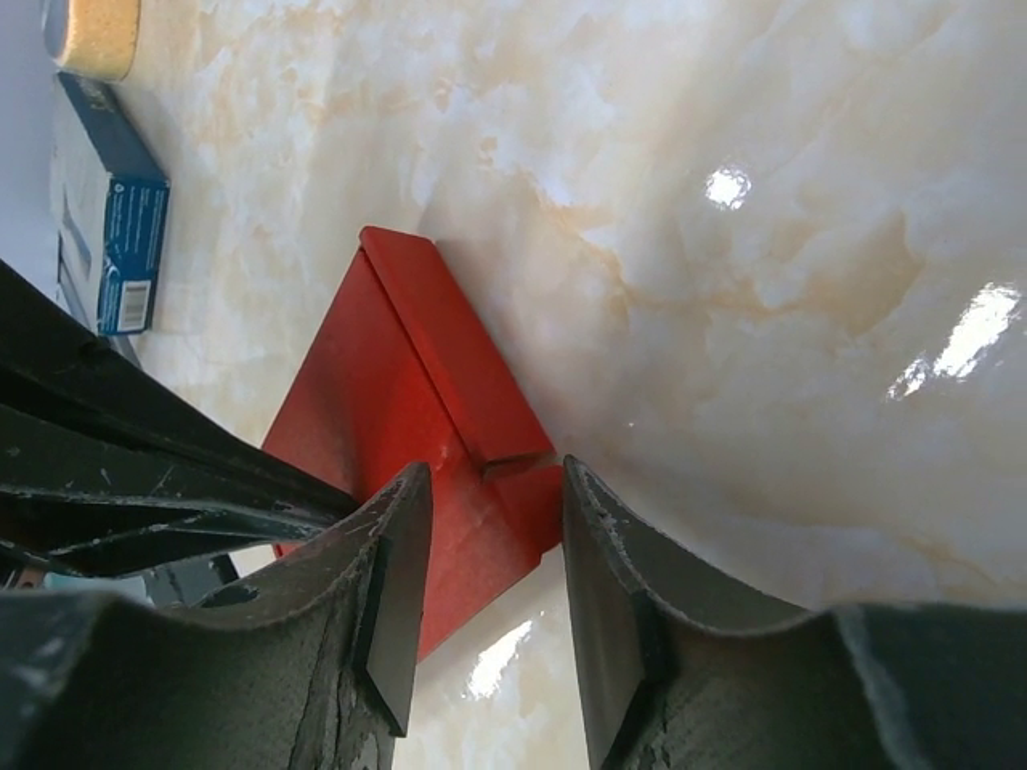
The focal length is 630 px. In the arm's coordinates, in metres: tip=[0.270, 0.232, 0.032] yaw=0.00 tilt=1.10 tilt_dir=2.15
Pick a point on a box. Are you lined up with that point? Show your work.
Box: at (108, 185)
Where the gripper would land if lowered vertically: (511, 473)
Error right in the image ≈ -0.324 m
Error up in the image ≈ 0.131 m
Image right, in the arm's axes = (cos(yaw), sin(yaw)) = (cos(0.00), sin(0.00)) = (1.000, 0.000)
Image up, in the arm's axes = (-sin(yaw), cos(yaw)) = (0.000, 1.000)
Move = error right × image right + error up × image up = -0.324 × (1.000, 0.000) + 0.131 × (0.000, 1.000) = (-0.324, 0.131) m
Goal = tip + move = (0.270, 0.232) + (-0.324, 0.131) = (-0.054, 0.363) m
Distance to move = √((-0.324)² + 0.131²) = 0.349 m
Lined up (within 0.02 m)? 0.349 ≥ 0.02, so no
